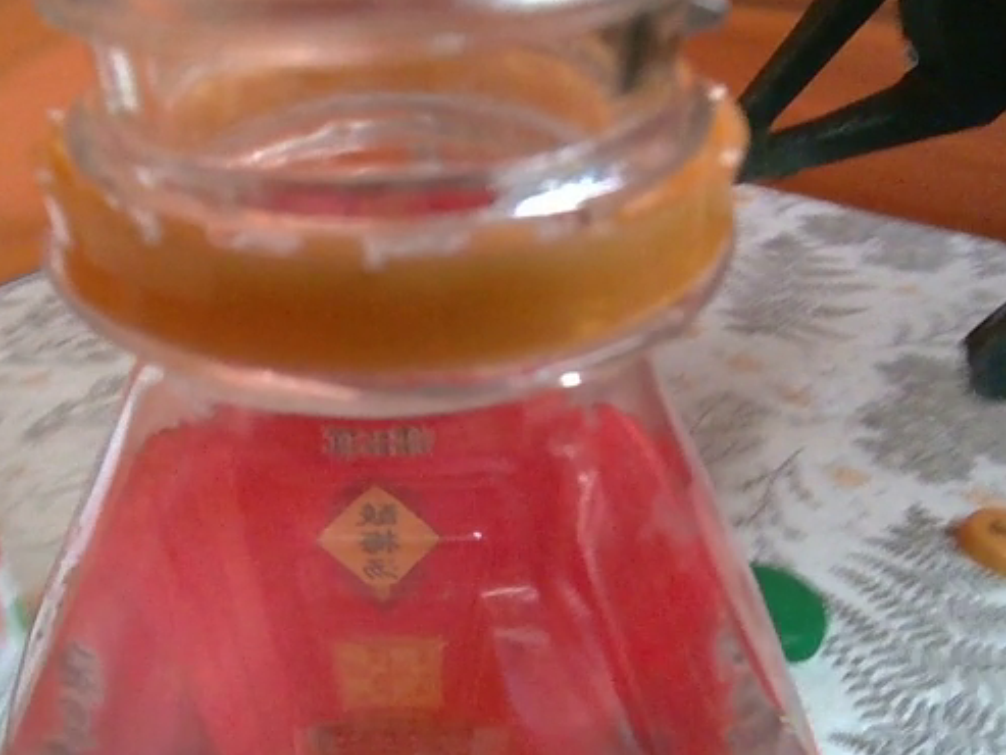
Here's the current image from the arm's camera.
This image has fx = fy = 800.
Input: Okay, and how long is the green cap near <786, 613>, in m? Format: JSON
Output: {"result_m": 0.034}
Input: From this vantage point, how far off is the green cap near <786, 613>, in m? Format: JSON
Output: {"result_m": 0.289}
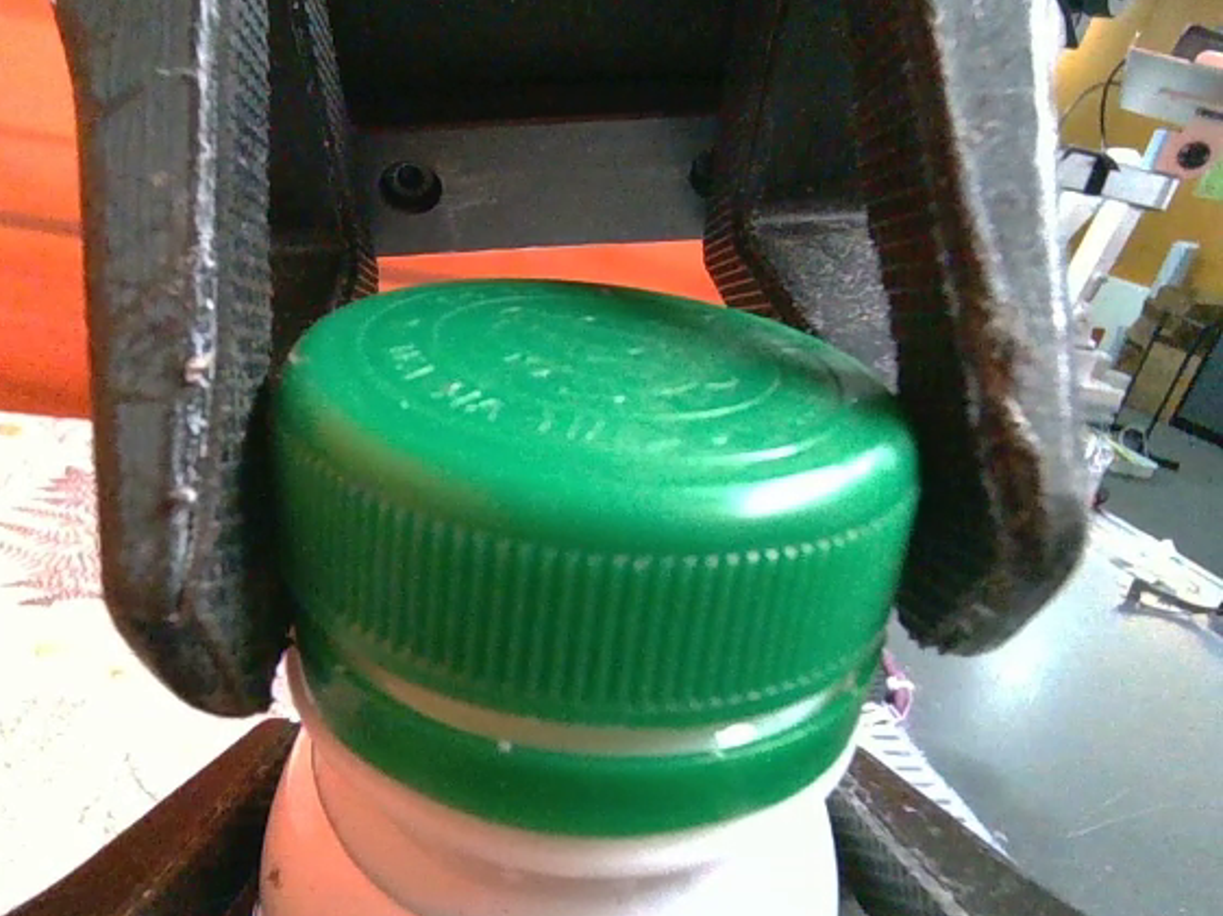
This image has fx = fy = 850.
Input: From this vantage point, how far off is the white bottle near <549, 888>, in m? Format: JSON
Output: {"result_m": 0.060}
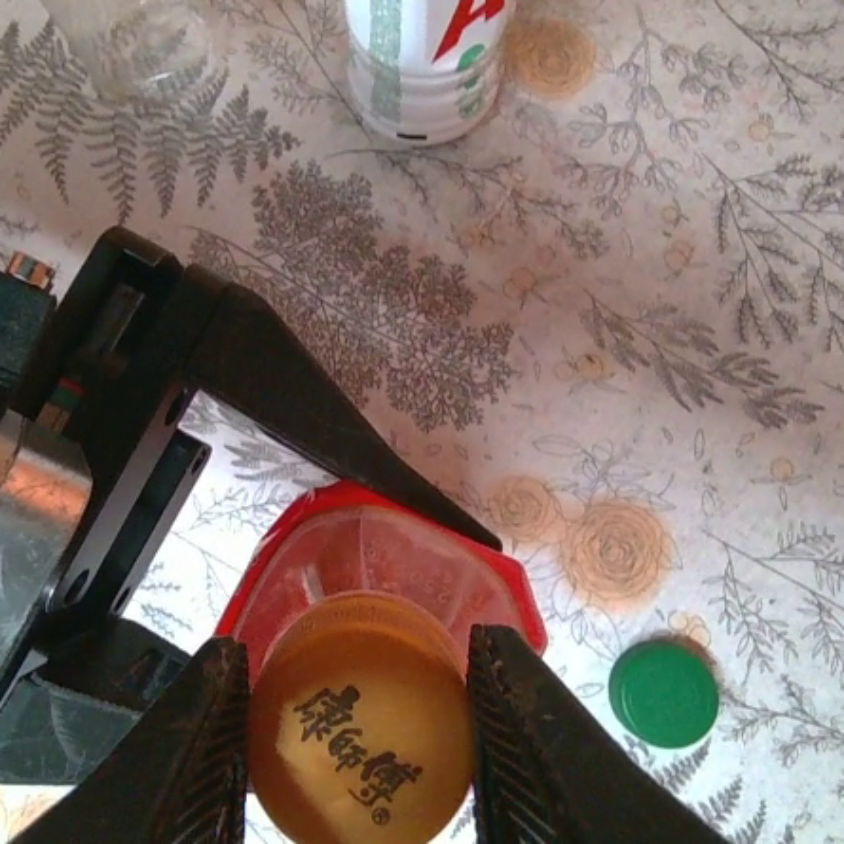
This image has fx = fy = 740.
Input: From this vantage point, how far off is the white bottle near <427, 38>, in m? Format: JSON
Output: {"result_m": 0.253}
